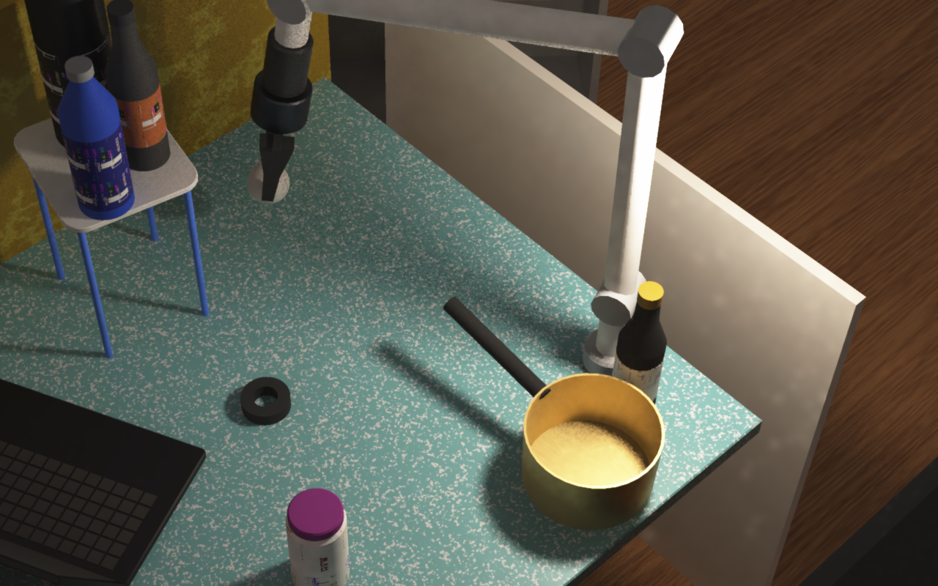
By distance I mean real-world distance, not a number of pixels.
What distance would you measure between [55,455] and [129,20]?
21.83 inches

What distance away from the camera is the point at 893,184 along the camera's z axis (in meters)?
3.367

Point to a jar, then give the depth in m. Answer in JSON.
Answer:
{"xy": [317, 539], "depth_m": 1.791}

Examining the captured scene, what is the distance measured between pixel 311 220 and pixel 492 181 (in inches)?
14.82

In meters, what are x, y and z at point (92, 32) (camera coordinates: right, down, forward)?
(-0.434, -0.300, 1.859)

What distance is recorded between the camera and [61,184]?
1.948m

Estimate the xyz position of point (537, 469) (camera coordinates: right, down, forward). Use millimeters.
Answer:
(82, 211, 1917)

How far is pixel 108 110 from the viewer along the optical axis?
180.6 centimetres

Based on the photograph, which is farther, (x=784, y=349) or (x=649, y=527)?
(x=649, y=527)

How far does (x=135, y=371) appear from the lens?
6.878 feet

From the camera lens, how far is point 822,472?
2888 millimetres

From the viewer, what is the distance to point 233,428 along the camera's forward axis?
2041 millimetres

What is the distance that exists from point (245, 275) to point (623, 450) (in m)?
0.576

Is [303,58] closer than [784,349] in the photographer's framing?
Yes

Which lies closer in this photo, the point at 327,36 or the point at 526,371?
the point at 526,371

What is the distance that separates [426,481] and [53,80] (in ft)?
2.165

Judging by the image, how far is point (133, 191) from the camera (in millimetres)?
1933

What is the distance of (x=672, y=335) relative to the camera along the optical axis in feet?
7.823
